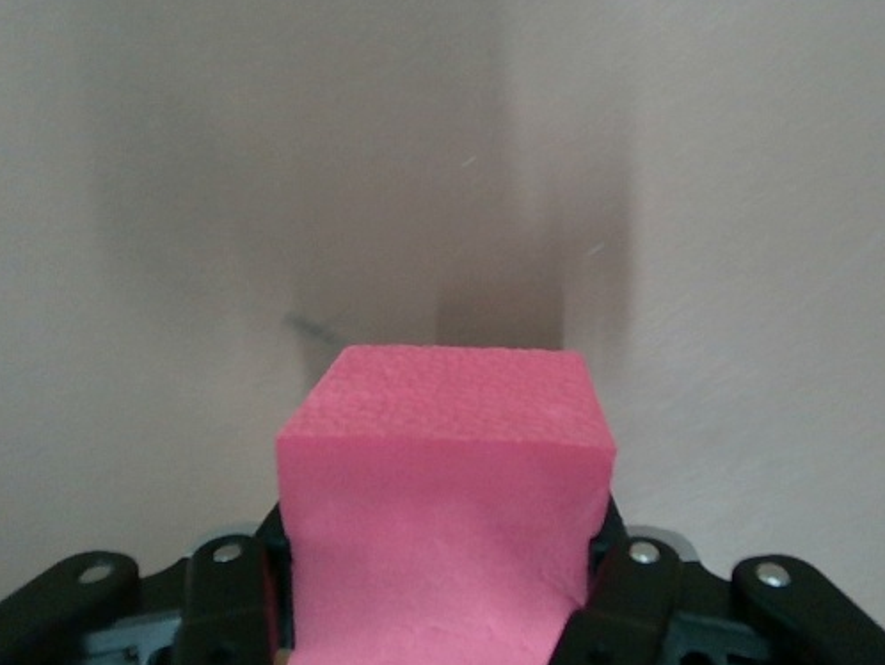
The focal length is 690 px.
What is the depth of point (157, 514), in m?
0.201
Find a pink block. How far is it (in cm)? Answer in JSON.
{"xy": [445, 473], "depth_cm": 11.8}
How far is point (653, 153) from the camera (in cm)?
18.0
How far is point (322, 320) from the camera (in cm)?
19.1
